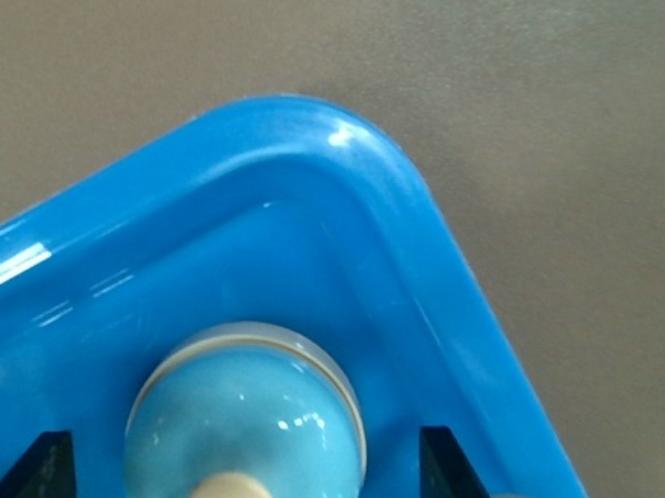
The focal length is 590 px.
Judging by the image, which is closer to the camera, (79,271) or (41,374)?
(79,271)

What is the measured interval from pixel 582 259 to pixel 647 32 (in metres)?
0.065

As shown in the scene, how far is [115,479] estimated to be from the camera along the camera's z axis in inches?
6.55

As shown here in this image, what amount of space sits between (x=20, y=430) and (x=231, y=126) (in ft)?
0.361

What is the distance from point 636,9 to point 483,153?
57 millimetres

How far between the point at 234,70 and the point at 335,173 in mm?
50

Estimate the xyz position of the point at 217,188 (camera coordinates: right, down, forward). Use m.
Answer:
(-0.027, -0.014, 0.135)

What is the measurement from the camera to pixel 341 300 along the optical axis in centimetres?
16.4

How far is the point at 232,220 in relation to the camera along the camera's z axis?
0.517 ft

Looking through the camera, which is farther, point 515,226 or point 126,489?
point 515,226

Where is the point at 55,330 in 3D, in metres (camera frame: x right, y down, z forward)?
(-0.078, 0.023, 0.160)

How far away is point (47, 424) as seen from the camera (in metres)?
0.163

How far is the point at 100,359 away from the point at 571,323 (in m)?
0.134

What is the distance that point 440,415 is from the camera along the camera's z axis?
164 mm

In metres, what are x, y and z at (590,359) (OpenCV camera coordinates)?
(0.073, 0.031, 0.173)

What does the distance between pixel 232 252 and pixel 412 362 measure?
2.27 inches

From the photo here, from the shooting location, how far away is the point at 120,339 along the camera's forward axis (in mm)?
162

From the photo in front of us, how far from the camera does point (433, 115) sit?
0.163m

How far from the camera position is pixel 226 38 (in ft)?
0.519

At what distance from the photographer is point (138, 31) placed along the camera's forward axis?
157 millimetres

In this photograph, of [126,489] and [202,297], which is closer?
[126,489]
